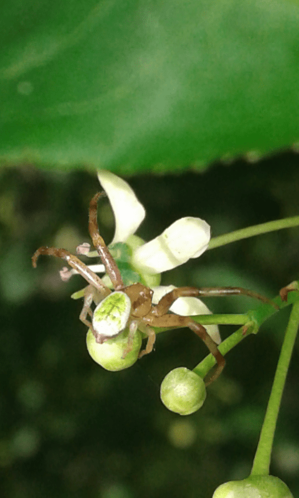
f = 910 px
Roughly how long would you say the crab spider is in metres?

0.012 m

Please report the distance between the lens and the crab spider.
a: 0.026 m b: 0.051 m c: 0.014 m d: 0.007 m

b

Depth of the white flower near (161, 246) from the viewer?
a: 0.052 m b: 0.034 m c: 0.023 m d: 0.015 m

a

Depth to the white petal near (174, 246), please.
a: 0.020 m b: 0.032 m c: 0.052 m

c

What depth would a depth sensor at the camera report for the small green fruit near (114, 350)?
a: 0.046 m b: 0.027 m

a

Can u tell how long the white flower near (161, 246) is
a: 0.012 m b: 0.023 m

a

